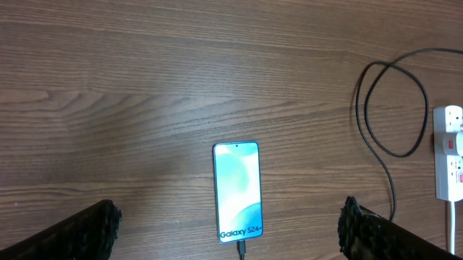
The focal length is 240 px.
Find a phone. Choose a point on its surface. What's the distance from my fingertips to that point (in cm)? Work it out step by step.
Where the fingertips would meet: at (229, 213), depth ≈ 9.5 cm
Phone: at (236, 168), depth ≈ 37.5 cm
Forward = object depth − fingertip depth = 37.5 − 9.5 = 28.0 cm
Right of the fingertips ≈ 0.9 cm
Down from the fingertips ≈ 2.7 cm
Total distance = √(forward² + right² + down²) = √(28.0² + 0.9² + 2.7²) = 28.1 cm
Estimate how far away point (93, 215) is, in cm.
8.1
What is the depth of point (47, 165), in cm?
30.7
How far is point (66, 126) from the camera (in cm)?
31.4
